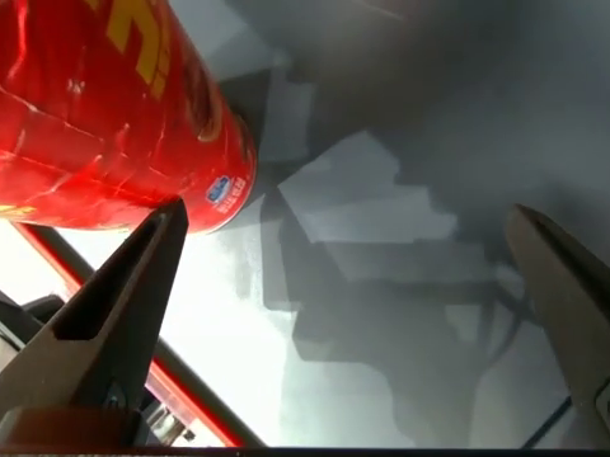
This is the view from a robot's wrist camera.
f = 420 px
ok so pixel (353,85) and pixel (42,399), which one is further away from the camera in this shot pixel (353,85)
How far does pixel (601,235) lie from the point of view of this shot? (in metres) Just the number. 0.199
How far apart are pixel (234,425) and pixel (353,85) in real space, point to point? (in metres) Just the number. 0.175
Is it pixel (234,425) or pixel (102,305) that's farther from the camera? pixel (234,425)
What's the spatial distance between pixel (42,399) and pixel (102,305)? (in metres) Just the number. 0.025
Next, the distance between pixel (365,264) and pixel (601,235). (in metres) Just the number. 0.119
